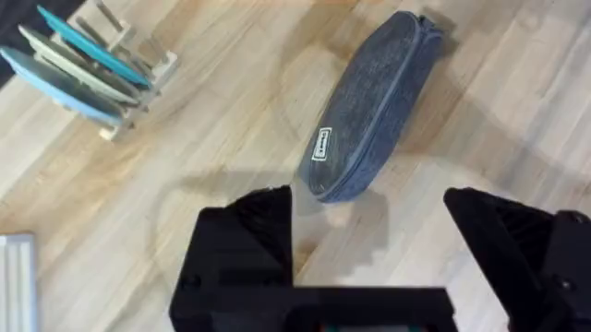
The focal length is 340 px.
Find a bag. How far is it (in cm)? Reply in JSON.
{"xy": [369, 105], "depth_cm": 33.3}
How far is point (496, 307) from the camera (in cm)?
40.3
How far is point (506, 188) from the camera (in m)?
0.424
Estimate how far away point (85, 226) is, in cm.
37.7
